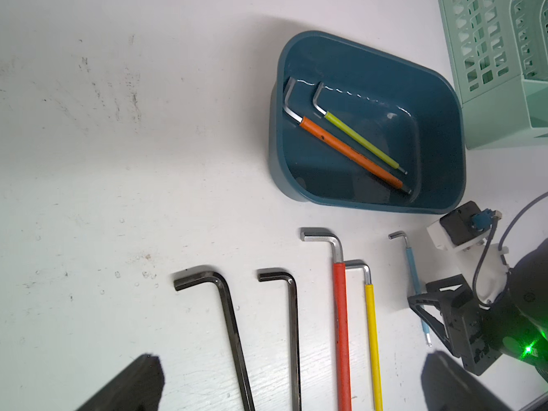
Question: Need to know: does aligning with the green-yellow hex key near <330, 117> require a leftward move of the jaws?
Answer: No

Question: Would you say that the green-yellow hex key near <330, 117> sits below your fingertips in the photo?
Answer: No

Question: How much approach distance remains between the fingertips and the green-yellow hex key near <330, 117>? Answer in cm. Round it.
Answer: 29 cm

